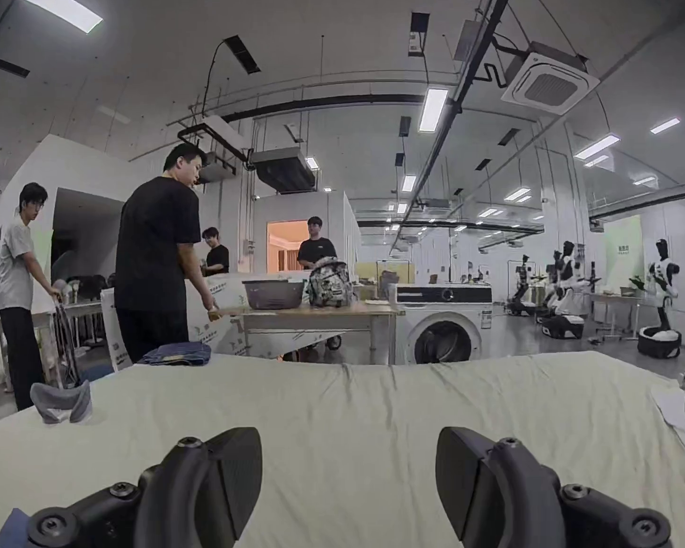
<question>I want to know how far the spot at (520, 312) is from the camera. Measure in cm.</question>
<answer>582.4cm</answer>
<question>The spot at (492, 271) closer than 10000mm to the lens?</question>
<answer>yep</answer>
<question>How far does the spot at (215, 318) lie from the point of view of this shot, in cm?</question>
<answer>125.5cm</answer>
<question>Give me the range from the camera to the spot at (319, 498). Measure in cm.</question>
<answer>29.1cm</answer>
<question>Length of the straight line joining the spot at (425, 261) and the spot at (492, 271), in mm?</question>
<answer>2018mm</answer>
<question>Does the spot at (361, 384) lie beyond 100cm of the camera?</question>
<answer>nope</answer>
